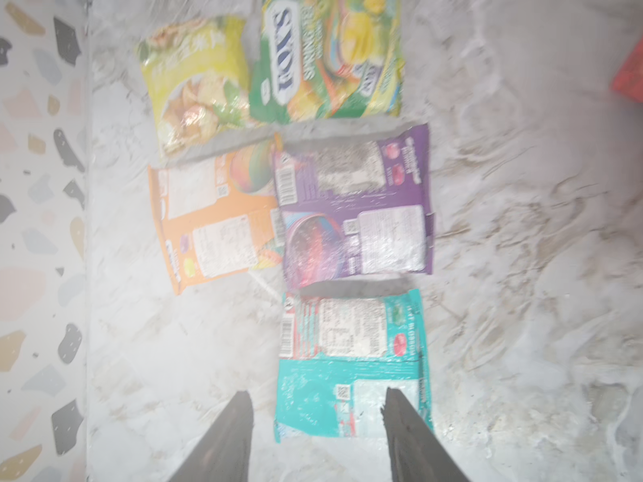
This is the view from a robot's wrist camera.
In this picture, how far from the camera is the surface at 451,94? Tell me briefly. It's roughly 278 mm from the lens.
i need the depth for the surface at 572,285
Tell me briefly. It's about 241 mm away.
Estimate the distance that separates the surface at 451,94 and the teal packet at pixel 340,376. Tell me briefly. About 278 mm apart.
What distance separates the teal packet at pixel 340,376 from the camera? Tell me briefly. Its depth is about 234 mm.
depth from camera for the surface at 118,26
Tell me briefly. Approximately 361 mm.
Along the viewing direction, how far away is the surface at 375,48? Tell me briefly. I'd estimate 257 mm.
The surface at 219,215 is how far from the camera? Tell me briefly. 267 mm.
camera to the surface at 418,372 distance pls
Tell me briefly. 226 mm.
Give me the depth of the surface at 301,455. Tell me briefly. Roughly 264 mm from the viewpoint.
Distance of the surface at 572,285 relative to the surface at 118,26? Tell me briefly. Roughly 585 mm in a straight line.
